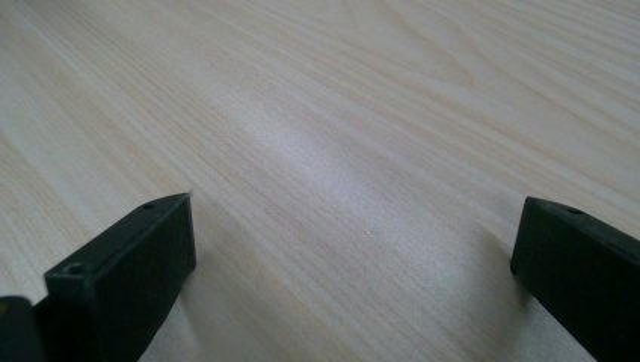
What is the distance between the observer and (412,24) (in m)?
0.14

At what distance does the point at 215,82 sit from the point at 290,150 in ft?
0.15

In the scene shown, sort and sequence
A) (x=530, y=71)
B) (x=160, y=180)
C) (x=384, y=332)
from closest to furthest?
(x=384, y=332)
(x=160, y=180)
(x=530, y=71)

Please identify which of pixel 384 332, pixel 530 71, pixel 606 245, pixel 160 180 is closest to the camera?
pixel 606 245

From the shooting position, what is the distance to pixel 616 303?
0.196ft

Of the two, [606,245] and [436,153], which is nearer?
[606,245]

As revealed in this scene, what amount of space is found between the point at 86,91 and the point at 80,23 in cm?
4.3

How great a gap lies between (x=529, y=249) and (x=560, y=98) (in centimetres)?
7.9

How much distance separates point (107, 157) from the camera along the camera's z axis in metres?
0.11

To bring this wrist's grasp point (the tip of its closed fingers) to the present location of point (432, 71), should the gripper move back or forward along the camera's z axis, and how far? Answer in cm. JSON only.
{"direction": "forward", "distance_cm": 2.0}

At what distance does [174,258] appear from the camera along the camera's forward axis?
7.3 cm

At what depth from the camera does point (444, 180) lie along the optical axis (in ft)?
0.36

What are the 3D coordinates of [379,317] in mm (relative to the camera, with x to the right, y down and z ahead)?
(17, 38, 91)

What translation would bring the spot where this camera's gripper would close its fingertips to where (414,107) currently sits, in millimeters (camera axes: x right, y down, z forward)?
(27, -34, 12)

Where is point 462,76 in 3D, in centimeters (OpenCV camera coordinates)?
(5.7, -4.2, 13.1)

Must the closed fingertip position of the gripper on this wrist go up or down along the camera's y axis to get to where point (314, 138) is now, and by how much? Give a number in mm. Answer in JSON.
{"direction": "up", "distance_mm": 22}

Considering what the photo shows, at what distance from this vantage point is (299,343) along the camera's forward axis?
0.09 metres

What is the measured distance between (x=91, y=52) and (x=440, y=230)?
0.16m

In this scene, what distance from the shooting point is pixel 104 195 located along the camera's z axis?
4.25 inches

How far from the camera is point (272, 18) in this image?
0.15 meters

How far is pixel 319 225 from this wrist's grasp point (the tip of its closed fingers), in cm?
1.5

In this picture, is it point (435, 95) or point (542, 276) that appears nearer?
point (542, 276)

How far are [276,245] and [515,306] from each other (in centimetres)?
7.1

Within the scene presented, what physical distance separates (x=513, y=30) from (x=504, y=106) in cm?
4.5

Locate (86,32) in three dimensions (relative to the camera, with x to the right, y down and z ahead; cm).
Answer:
(-10.3, -6.6, 14.4)

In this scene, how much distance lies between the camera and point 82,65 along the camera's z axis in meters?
0.14

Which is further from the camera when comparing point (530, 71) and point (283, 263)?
point (530, 71)
